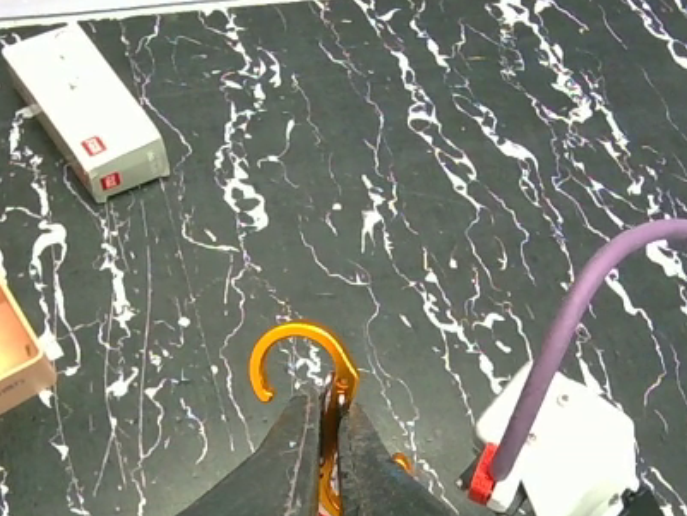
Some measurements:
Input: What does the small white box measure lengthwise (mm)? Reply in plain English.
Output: Judging from the image, the small white box is about 120mm long.
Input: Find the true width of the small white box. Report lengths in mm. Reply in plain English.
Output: The real width of the small white box is roughly 57mm.
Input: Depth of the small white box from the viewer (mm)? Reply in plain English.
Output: The range from the camera to the small white box is 421mm.
